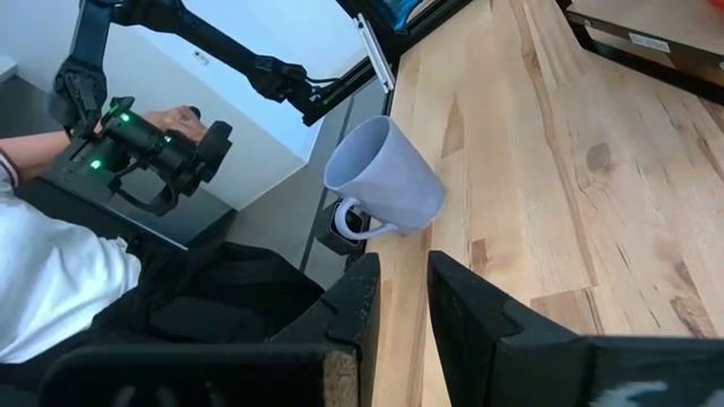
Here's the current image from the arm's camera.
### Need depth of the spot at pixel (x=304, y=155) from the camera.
About 345.8 cm.

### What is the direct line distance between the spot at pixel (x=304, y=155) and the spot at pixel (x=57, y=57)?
About 201.7 cm.

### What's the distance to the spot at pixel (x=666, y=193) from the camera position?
About 22.8 cm.

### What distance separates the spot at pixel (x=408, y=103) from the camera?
About 56.3 cm.

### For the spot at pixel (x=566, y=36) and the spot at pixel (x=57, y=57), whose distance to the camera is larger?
The spot at pixel (x=57, y=57).

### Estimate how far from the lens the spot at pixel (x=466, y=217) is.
About 34.1 cm.

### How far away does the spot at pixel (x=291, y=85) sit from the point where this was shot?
About 80.5 cm.

